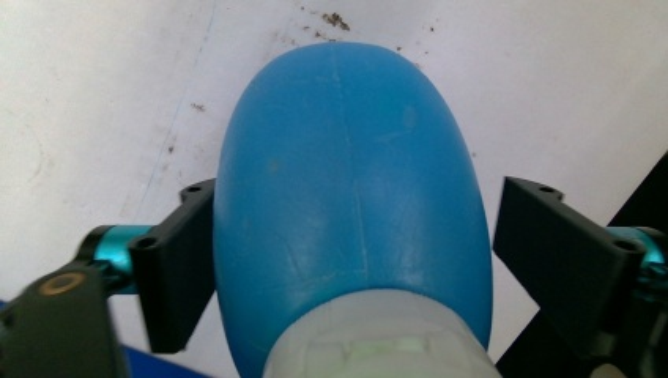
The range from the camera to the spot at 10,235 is 22.0 cm.
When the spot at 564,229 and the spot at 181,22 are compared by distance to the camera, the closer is the spot at 564,229.
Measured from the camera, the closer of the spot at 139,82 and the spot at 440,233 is the spot at 440,233.
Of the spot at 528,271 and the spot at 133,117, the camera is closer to the spot at 528,271.
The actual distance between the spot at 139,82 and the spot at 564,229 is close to 21.7 cm.
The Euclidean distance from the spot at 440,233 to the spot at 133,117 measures 20.2 cm.
